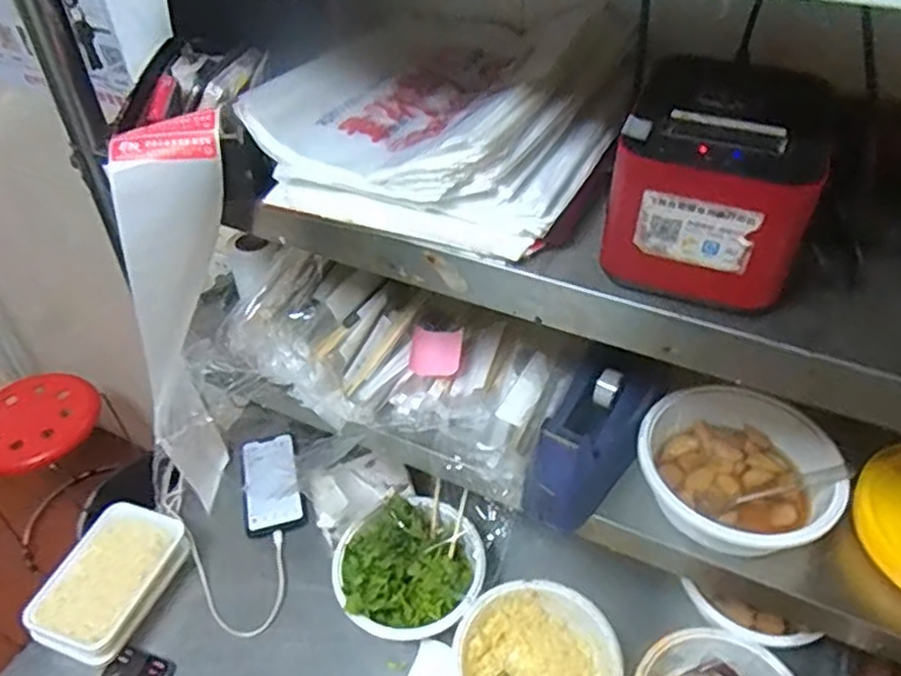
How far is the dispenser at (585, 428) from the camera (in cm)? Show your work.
Opposite edges: (640, 361), (539, 521)
Physical span ≈ 17.3 cm
Apparent span = √((640 - 539)² + (521 - 361)²) = 189 px
Focal length ≈ 710 px
Depth = focal length × physical span / apparent span = 710 × 17.3 / 189 = 65.0 cm
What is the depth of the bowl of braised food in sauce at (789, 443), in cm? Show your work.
Opposite edges: (637, 460), (844, 460)
Physical span ≈ 18.8 cm
Apparent span = 844 - 637 = 207 px
Depth = focal length × physical span / apparent span = 710 × 18.8 / 207 = 64.5 cm
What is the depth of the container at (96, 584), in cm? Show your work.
Opposite edges: (164, 514), (55, 651)
Physical span ≈ 20.7 cm
Apparent span = √((164 - 55)² + (651 - 514)²) = 175 px
Depth = focal length × physical span / apparent span = 710 × 20.7 / 175 = 84.0 cm
